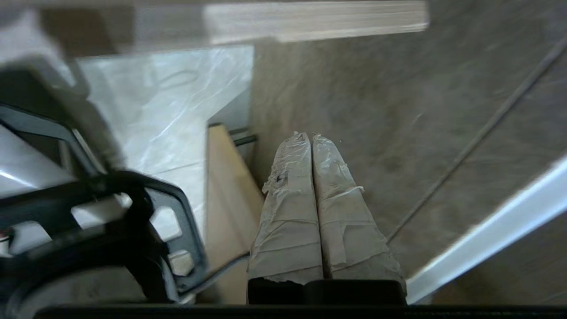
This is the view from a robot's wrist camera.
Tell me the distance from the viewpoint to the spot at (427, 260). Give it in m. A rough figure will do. 0.37 m
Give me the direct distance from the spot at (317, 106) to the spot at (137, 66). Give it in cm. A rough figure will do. 38 cm
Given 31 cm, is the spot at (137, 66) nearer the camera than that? nope
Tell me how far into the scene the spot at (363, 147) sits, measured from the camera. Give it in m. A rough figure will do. 0.43 m
